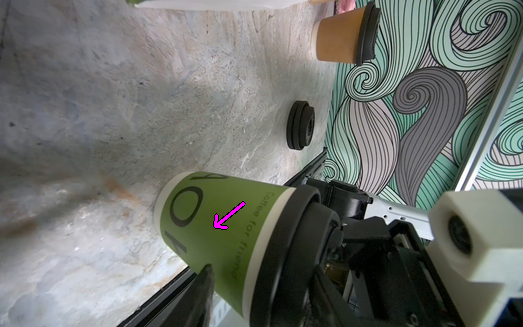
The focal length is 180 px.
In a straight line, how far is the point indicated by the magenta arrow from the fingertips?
0.034 meters
